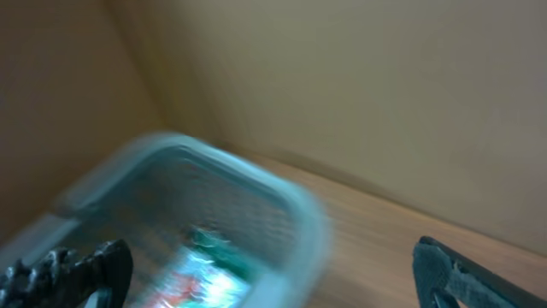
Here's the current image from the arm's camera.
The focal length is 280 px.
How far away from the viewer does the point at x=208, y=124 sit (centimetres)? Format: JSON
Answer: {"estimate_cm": 82.0}
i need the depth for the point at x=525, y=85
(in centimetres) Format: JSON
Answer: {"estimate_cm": 33.7}
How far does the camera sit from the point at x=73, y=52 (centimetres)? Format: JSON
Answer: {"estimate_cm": 53.8}
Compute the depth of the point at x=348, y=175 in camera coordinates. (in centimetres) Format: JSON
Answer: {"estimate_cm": 63.9}
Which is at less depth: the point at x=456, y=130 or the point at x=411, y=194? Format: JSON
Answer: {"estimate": "point at x=456, y=130"}
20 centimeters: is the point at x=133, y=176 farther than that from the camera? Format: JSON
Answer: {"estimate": true}
